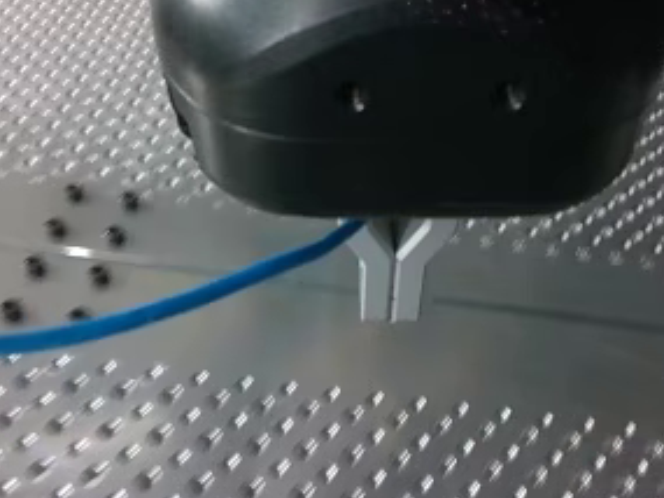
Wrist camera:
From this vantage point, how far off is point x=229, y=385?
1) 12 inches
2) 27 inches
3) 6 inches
1

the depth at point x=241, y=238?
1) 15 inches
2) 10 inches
1

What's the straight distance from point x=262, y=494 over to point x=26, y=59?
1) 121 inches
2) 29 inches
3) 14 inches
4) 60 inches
3

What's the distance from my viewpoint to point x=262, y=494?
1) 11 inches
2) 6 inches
1

